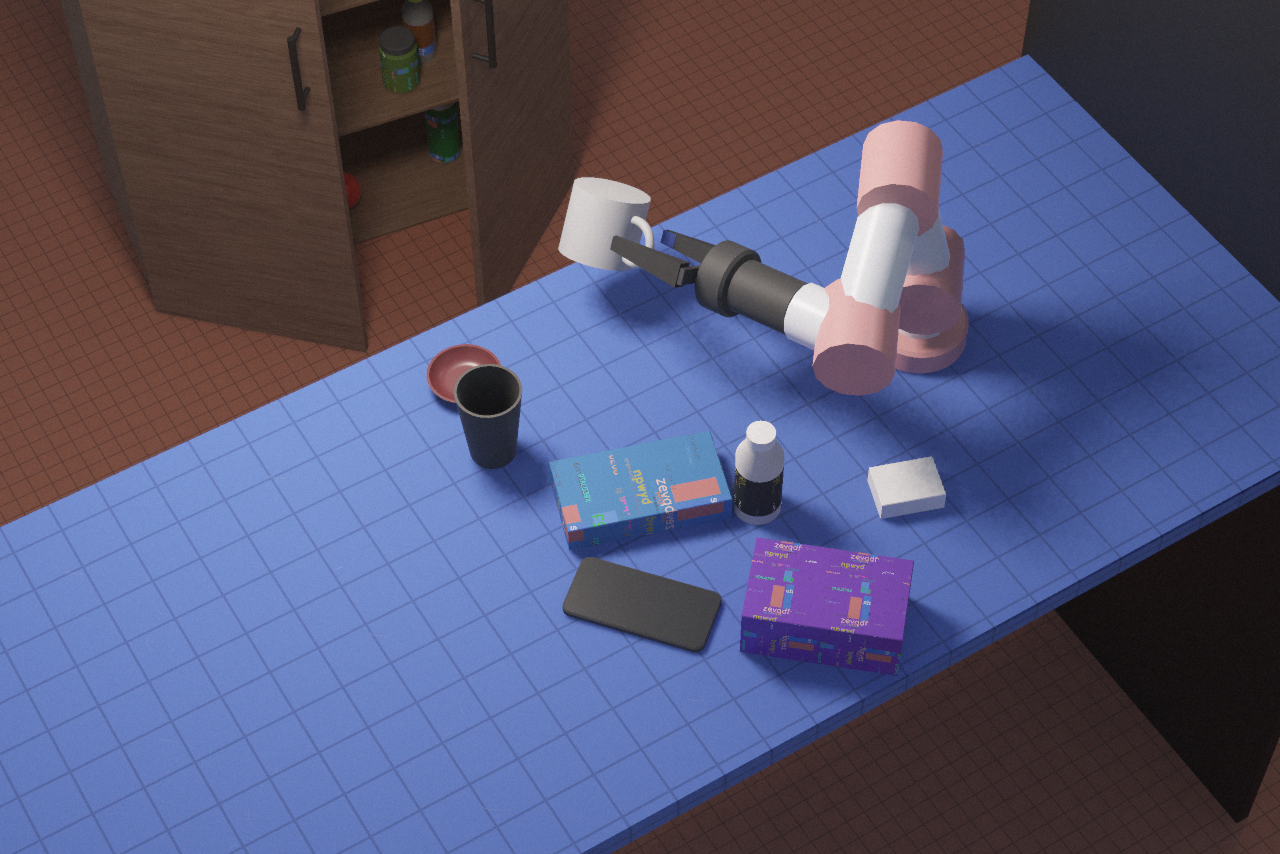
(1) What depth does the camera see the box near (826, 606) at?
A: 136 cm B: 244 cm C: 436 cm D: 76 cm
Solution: B
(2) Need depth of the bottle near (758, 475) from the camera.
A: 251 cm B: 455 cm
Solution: A
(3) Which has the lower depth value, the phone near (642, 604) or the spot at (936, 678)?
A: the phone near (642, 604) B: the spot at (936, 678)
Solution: A
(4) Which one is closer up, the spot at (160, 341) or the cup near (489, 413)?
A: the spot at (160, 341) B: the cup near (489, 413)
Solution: B
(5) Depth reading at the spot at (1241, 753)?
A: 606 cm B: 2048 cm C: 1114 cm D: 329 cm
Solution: D
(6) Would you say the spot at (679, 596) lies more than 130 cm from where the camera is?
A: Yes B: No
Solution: A
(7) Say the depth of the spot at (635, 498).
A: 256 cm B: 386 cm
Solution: A
